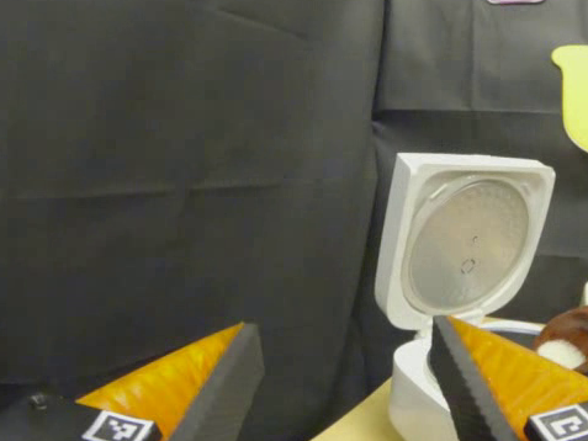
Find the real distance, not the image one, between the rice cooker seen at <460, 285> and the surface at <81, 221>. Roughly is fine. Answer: 0.60 m
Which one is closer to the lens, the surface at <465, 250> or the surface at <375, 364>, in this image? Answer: the surface at <465, 250>
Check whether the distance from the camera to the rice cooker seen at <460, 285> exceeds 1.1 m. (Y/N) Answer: N
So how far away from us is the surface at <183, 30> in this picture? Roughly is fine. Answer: 0.65 m
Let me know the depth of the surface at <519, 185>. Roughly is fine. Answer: 0.45 m
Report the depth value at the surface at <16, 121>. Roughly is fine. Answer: 0.47 m
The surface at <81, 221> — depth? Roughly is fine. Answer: 0.59 m
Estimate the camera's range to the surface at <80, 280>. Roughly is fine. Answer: 0.61 m
